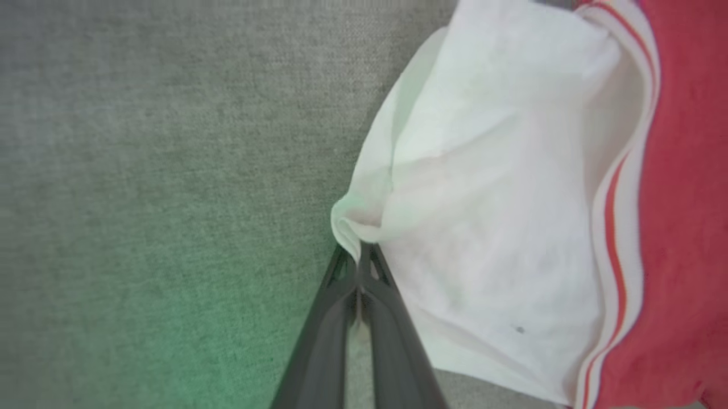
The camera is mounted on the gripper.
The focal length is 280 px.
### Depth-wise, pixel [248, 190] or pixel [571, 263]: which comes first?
pixel [248, 190]

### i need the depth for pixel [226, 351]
89 mm

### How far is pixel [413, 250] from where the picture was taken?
97 mm

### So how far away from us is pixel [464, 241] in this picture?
102 mm

